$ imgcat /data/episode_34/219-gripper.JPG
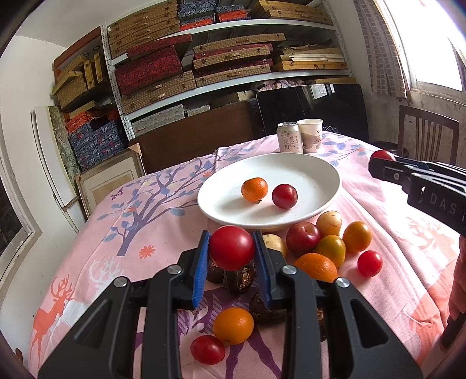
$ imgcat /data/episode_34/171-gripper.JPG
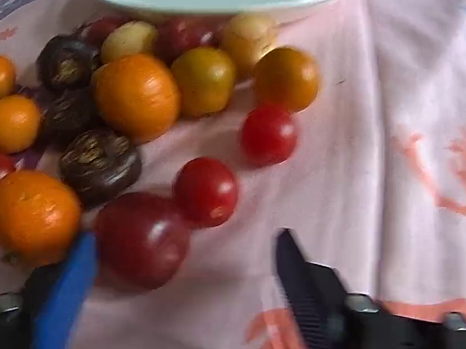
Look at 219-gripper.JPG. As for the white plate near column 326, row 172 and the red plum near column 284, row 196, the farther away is the white plate.
